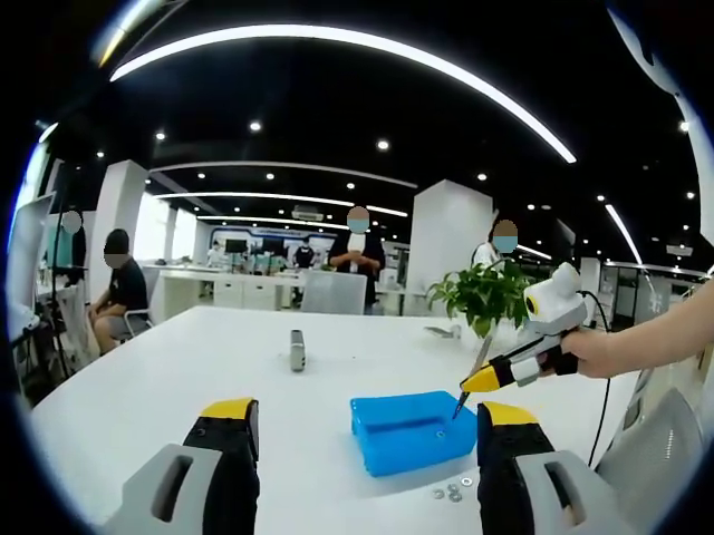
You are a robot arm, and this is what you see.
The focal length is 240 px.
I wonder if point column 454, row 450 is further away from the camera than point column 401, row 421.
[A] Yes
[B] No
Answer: B
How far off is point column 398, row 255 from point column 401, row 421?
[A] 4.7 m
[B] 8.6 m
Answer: A
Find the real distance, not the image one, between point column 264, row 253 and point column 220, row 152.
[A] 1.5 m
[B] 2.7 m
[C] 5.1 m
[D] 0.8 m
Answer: B
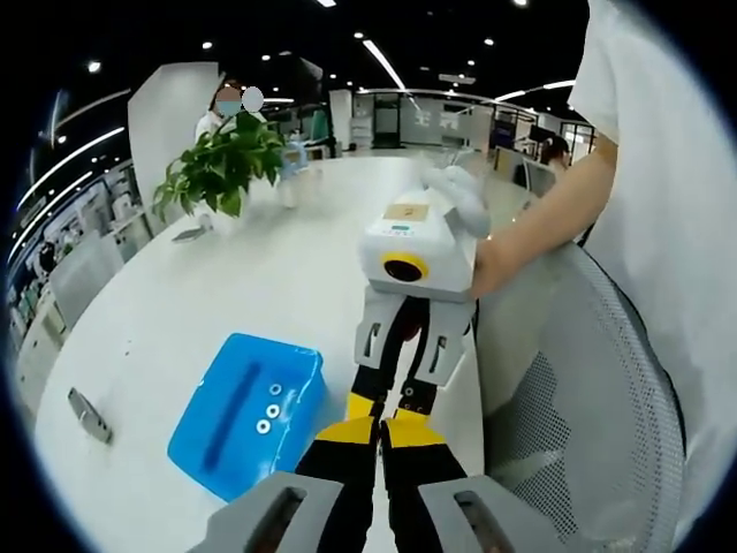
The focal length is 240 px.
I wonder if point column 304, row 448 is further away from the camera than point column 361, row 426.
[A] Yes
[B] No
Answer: A
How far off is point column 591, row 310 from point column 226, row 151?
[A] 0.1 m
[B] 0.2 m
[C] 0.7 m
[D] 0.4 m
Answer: C
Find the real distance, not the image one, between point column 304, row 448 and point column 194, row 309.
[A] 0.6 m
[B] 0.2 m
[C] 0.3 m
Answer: C
